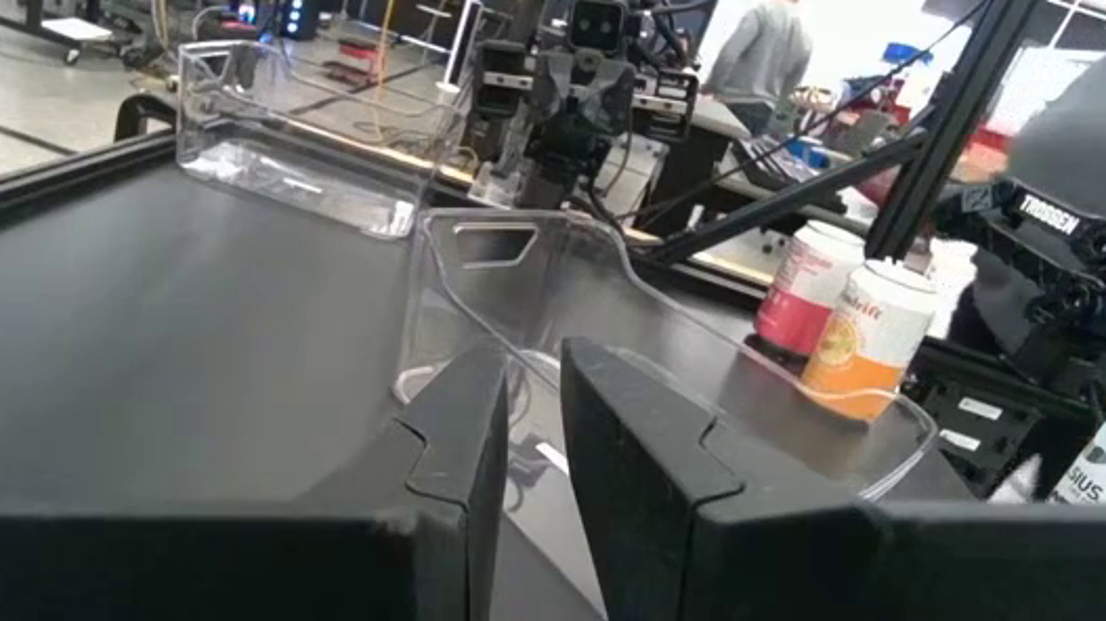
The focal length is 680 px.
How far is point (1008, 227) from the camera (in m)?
0.76
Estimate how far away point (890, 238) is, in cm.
74.7
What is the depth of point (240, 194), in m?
0.63
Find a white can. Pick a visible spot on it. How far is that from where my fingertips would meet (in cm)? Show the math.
Where the fingertips would meet: at (542, 370), depth ≈ 11.0 cm
White can: at (825, 254), depth ≈ 64.8 cm
Ahead = object depth - fingertip depth = 64.8 - 11.0 = 53.8 cm
Right of the fingertips ≈ 32.1 cm
Down from the fingertips ≈ -1.6 cm
Straight-line distance = √(ahead² + right² + down²) = √(53.8² + 32.1² + (-1.6)²) = 62.7 cm
